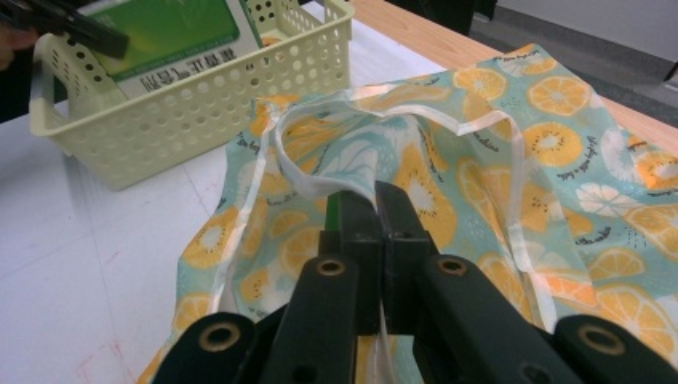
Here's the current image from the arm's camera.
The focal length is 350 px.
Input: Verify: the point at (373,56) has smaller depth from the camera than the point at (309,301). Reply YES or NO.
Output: NO
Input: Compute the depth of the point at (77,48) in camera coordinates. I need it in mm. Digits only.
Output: 399
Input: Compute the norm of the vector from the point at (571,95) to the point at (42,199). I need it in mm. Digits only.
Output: 495
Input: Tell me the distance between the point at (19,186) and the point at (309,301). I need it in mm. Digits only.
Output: 429
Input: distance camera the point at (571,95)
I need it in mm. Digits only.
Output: 293
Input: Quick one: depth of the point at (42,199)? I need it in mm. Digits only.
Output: 335
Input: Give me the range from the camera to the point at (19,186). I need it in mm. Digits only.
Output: 350
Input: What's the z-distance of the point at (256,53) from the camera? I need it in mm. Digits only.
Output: 302
